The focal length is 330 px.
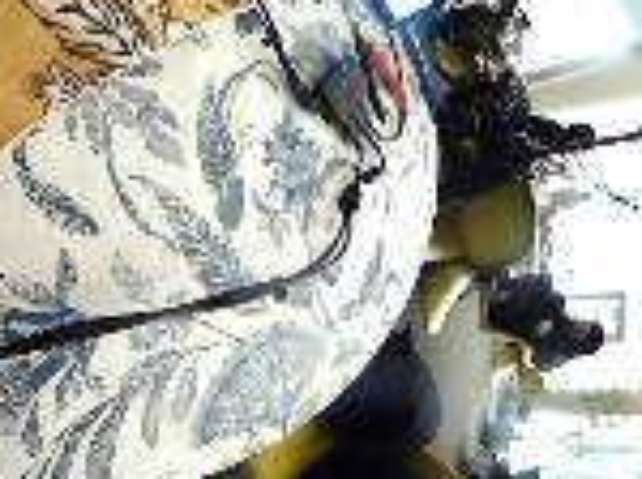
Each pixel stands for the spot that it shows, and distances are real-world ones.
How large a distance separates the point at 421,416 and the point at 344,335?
0.607m

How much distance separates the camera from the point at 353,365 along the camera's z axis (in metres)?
0.315

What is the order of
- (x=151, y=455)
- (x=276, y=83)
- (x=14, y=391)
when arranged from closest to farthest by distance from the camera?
(x=14, y=391)
(x=151, y=455)
(x=276, y=83)

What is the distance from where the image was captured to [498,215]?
1.509m

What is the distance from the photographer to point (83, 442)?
129 mm

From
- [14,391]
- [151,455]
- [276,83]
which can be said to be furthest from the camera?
[276,83]

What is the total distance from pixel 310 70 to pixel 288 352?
0.245 metres

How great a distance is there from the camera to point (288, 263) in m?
0.249

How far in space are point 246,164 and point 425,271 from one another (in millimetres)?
2242

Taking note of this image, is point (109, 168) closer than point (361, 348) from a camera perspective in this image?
Yes

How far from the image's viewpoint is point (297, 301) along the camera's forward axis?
255 mm

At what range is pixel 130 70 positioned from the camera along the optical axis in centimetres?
15.2

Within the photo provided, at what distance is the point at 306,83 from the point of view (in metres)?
0.281

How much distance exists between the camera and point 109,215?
145 mm

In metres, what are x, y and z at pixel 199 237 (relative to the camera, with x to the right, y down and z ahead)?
(-0.072, 0.000, 0.189)

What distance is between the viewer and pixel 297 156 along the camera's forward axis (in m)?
0.262

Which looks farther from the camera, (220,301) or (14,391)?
(220,301)

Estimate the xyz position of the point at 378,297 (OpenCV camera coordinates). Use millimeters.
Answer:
(61, 59, 351)

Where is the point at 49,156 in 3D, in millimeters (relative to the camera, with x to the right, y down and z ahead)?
(-128, -39, 119)

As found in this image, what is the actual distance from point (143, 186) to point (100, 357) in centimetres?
9.6

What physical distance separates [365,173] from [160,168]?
0.658 ft

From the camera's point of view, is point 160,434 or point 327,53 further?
point 327,53

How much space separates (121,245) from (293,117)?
0.570 feet
